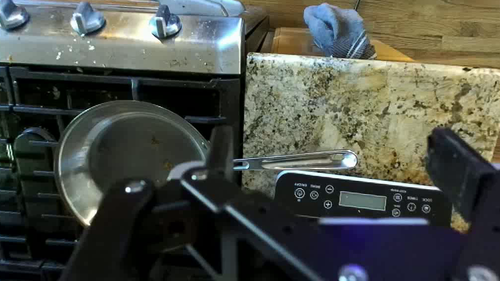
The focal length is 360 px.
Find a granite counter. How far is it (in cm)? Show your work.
Location: (365, 101)
Edge pixels: (244, 110), (499, 129)
Apparent span = √((499 − 244)² + (129 − 110)²) = 256 px
Actual span ≈ 42.4 cm
Distance = focal length × actual span / apparent span = 360 × 42.4 / 256 = 59.6 cm
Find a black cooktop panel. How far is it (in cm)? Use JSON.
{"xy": [363, 200], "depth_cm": 59.9}
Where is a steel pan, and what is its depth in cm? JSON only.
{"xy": [131, 146], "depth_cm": 61.0}
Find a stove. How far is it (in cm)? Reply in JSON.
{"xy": [94, 47], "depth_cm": 55.3}
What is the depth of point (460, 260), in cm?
7.3
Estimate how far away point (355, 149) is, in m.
0.626
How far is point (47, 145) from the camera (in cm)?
64.1
